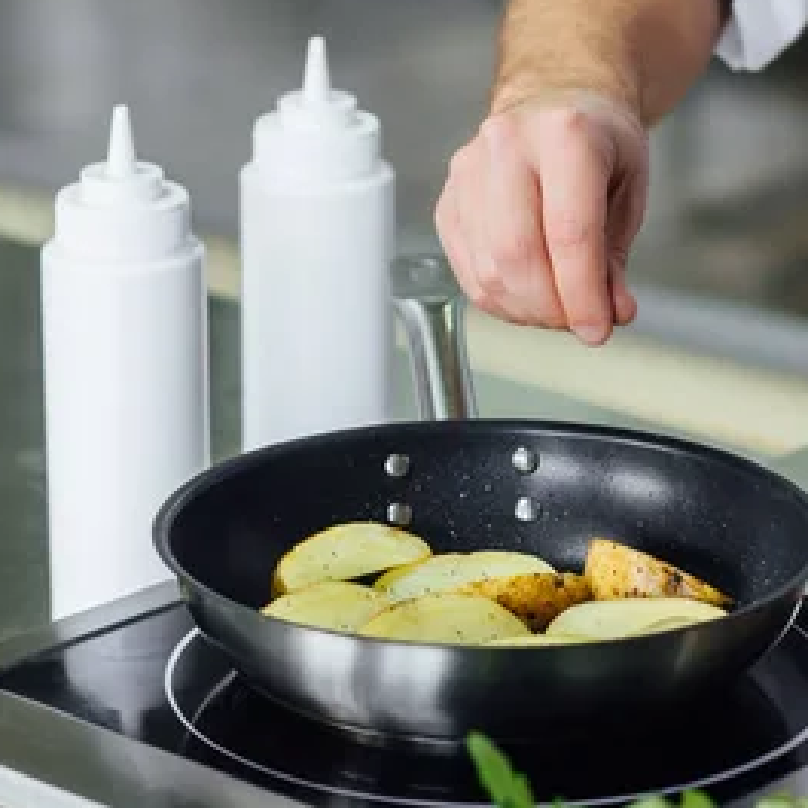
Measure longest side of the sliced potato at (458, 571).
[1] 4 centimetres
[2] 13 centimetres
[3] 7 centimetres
3
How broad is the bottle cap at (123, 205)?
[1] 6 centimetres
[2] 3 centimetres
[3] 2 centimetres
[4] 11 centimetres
1
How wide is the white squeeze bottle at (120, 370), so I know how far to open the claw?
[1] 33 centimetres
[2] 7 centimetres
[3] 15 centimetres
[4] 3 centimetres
2
